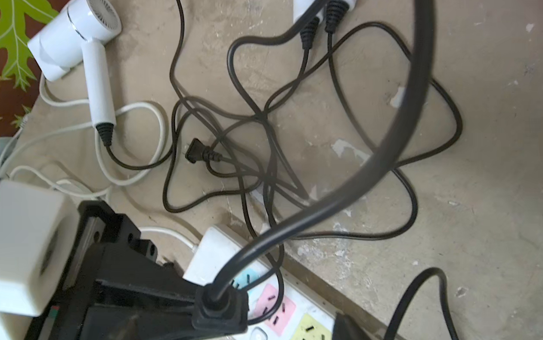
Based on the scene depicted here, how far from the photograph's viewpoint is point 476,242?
276 mm

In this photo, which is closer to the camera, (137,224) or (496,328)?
(496,328)

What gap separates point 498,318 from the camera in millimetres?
265

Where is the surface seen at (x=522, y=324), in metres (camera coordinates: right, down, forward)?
(0.197, 0.115, 0.260)

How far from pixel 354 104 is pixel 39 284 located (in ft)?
1.002

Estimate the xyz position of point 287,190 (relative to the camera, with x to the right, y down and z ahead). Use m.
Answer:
(0.016, 0.021, 0.329)

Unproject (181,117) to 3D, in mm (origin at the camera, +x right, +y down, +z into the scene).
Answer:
(-126, -68, 389)

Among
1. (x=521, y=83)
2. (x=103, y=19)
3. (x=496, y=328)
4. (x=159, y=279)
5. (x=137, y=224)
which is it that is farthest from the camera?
(x=103, y=19)

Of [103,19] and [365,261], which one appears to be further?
[103,19]

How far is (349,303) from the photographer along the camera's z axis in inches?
11.65

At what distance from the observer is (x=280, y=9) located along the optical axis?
36.8 cm

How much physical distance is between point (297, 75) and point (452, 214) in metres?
0.202

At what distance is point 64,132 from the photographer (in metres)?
0.448

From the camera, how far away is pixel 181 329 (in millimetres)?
139

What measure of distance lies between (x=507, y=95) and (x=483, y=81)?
0.071 ft

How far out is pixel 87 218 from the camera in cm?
16.1

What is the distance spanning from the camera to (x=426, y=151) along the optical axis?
0.298 m

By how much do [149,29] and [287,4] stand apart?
21.9 cm

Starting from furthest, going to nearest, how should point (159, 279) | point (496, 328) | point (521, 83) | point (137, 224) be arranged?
point (137, 224), point (521, 83), point (496, 328), point (159, 279)

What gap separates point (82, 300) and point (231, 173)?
0.735 ft

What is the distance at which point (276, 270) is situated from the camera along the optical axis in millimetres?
282

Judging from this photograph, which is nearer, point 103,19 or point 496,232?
point 496,232

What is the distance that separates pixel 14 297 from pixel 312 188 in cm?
27.4
